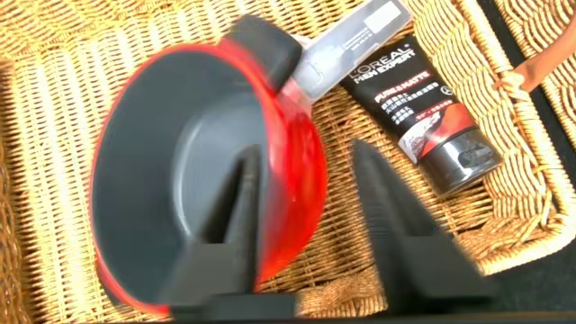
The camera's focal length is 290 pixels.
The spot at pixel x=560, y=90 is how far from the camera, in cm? 22.2 cm.
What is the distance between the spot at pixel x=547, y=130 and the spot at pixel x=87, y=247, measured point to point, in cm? 39.1 cm.
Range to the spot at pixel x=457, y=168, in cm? 18.6 cm.
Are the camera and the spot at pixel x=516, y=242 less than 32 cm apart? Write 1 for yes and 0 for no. 1
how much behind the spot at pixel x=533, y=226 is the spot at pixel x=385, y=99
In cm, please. 4.7 cm.
